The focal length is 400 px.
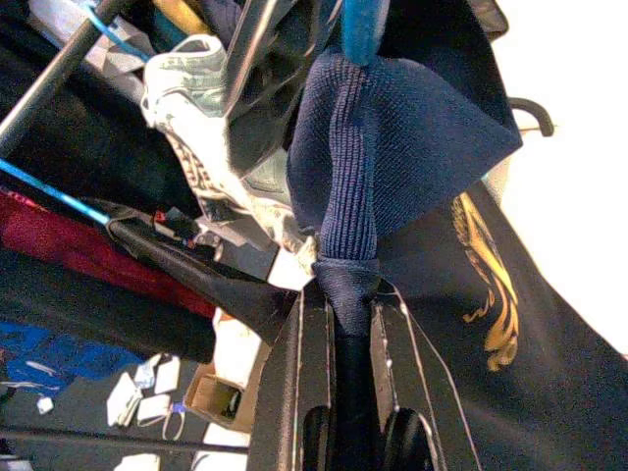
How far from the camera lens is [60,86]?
329 mm

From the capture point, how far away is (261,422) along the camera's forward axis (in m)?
0.07

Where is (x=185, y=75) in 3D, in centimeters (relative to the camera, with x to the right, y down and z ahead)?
(-11.9, -14.5, 36.2)

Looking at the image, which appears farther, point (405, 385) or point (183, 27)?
point (183, 27)

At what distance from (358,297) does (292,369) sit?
23 millimetres

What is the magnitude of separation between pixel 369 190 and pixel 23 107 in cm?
34.1

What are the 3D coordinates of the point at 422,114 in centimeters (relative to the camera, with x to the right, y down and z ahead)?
(2.7, -3.1, 10.2)

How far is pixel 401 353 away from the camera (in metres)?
0.07

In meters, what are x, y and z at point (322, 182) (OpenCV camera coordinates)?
(0.002, -0.014, 0.108)

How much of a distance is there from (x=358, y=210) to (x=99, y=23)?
356 mm

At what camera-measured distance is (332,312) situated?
0.09m

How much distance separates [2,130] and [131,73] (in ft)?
0.74

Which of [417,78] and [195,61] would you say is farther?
[195,61]

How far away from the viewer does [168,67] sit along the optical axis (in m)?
0.36

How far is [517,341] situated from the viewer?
19.5 centimetres

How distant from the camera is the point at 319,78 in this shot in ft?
0.29

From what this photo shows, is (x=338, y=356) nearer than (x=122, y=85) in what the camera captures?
Yes

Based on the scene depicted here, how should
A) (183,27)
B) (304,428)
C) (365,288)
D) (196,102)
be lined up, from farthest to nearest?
1. (183,27)
2. (196,102)
3. (365,288)
4. (304,428)

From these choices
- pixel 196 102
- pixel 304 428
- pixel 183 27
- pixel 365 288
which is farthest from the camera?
pixel 183 27

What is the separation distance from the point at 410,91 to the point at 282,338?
0.07 meters

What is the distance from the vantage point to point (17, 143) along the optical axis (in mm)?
320

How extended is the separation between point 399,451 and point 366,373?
0.02 m

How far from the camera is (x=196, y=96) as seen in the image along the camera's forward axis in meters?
0.36
